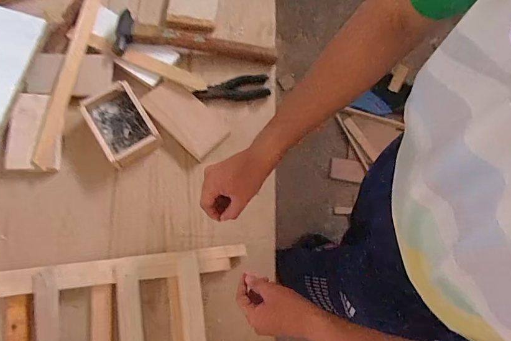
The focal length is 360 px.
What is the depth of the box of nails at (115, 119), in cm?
64.5
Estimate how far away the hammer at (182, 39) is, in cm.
67.8
